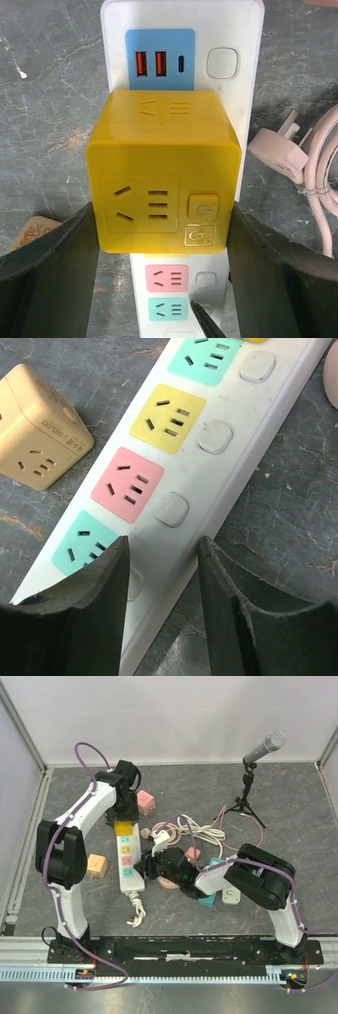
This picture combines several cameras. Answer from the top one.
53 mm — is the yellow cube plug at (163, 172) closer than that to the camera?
no

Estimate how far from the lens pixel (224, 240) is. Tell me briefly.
Depth: 137 mm.

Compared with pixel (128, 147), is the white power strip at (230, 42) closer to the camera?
no

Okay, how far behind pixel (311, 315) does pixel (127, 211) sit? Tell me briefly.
Around 67 mm, I think.

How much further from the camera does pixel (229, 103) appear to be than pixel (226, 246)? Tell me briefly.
It's 23 mm farther away.

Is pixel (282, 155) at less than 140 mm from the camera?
no

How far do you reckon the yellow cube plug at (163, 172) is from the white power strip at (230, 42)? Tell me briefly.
Looks like 74 mm.

